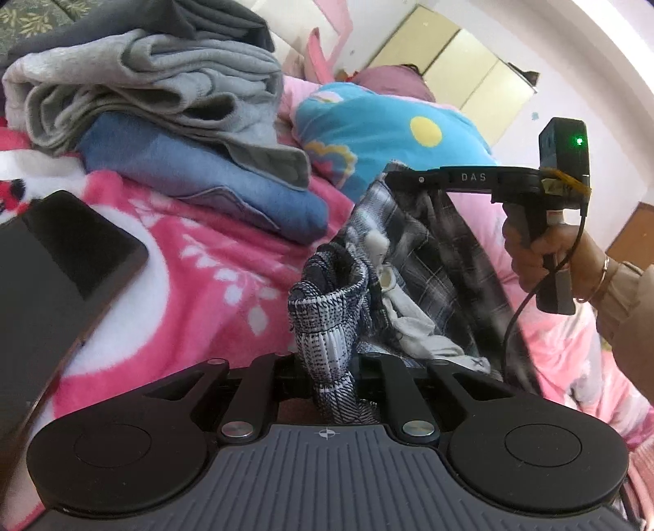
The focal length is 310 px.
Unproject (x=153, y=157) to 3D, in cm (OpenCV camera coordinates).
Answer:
(-11.7, -7.3, 17.0)

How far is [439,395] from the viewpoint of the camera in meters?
0.08

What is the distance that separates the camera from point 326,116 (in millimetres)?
466

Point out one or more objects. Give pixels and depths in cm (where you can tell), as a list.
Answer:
- pink blanket [196, 262]: 16.4 cm
- black slab [53, 262]
- pale pink quilt [572, 351]: 48.0 cm
- plaid garment [413, 262]
- blue cushion [393, 135]: 43.9 cm

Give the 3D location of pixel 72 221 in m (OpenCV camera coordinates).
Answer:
(-0.133, -0.024, 0.116)

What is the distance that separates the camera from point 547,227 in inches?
8.44

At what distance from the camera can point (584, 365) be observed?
0.47 metres

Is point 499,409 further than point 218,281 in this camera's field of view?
No

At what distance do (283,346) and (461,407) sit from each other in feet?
0.40

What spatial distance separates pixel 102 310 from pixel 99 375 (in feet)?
0.10

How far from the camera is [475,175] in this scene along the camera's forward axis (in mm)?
222

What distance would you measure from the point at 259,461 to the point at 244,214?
192mm

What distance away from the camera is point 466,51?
1.59 m

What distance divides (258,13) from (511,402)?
0.96 meters

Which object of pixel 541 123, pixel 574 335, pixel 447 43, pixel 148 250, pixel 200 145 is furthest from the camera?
pixel 541 123

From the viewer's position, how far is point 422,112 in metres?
0.46

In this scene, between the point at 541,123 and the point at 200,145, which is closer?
the point at 200,145

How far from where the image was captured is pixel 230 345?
0.477 ft
